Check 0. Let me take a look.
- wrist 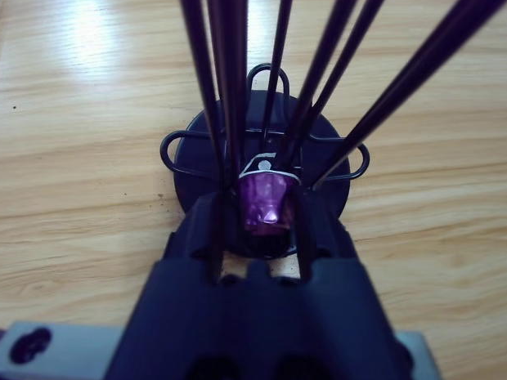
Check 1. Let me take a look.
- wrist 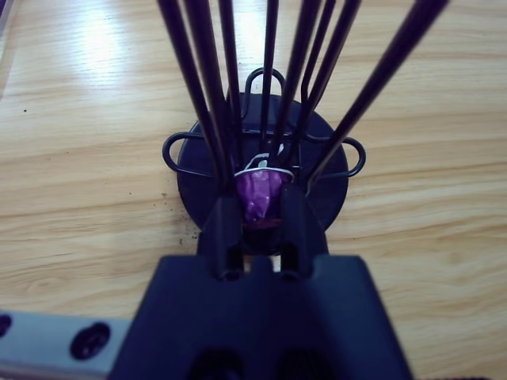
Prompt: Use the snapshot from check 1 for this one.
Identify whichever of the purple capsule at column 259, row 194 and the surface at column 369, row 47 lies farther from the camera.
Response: The surface at column 369, row 47

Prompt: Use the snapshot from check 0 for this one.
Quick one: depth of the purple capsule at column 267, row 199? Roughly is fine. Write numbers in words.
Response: Eleven centimetres

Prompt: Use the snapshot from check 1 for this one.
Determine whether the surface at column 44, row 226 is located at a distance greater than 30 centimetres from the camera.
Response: No

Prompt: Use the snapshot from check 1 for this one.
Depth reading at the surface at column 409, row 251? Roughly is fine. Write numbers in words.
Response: Fifteen centimetres

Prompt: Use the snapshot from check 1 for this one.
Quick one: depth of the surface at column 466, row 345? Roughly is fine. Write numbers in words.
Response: Fourteen centimetres

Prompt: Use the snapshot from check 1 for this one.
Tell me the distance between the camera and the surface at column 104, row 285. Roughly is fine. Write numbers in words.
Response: Fourteen centimetres

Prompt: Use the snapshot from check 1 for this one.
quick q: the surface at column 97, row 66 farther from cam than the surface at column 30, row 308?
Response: Yes

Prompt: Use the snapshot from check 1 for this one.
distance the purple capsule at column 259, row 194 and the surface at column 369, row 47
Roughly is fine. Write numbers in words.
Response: Seventeen centimetres

